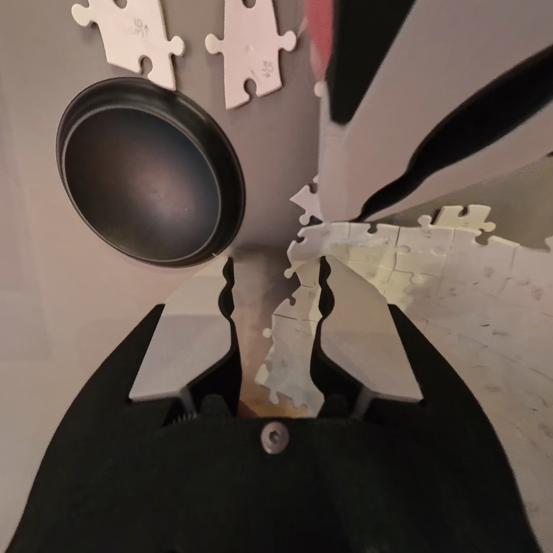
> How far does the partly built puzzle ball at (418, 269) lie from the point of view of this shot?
Somewhere near 4.9 inches.
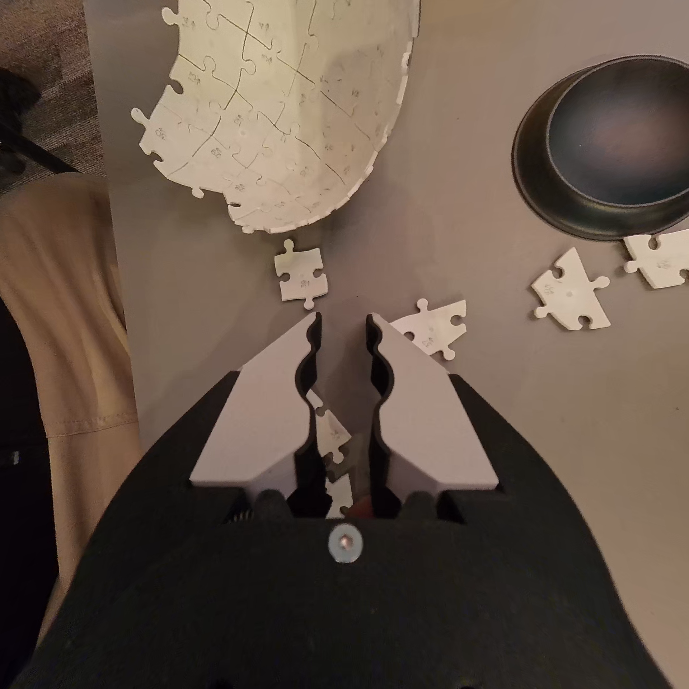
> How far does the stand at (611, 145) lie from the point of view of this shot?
Somewhere near 5.2 inches.
